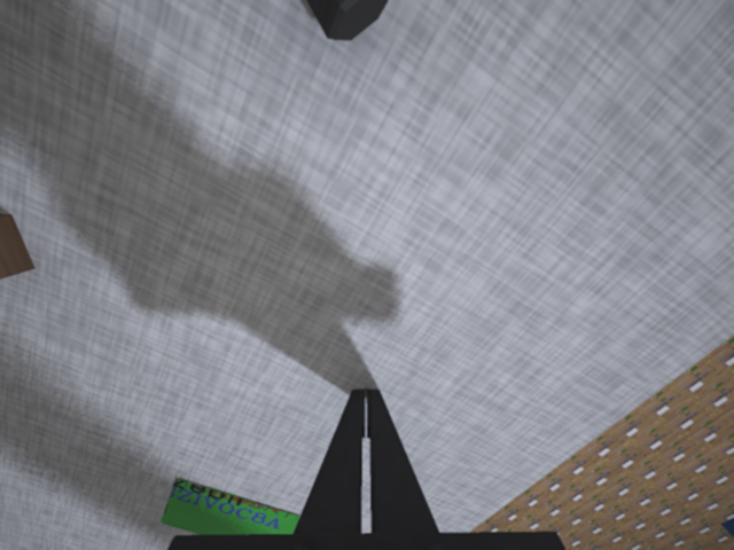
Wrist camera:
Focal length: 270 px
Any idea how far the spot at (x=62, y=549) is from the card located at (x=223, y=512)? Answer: Straight-line distance, the spot at (x=62, y=549) to the card located at (x=223, y=512): 14.3 cm.
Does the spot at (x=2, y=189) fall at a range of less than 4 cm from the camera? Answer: No.
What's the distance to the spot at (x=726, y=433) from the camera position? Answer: From where the picture was taken, the spot at (x=726, y=433) is about 127.6 cm away.
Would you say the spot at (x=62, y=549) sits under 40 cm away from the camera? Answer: Yes.
